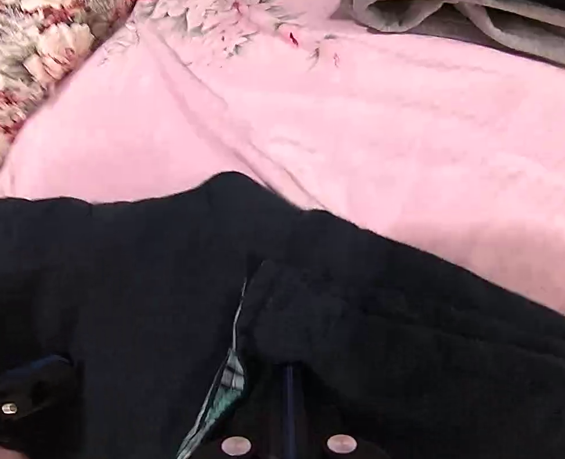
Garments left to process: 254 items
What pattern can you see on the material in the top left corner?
It has a dense floral print with pale and reddish flowers.
What is the distance between the camera and point (503, 423) in millimetres? A rough figure will do. Say it as you would aloud.
one hundred millimetres
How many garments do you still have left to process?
You have 254 items left to process.
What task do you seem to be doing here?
Handling or folding dark clothing
Estimate depth: the pink floral bedsheet @ (352, 150). Give it in millimetres. A rough figure will do. Say it as you would aloud.
one hundred ninety-six millimetres
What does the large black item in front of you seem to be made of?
Woven fabric
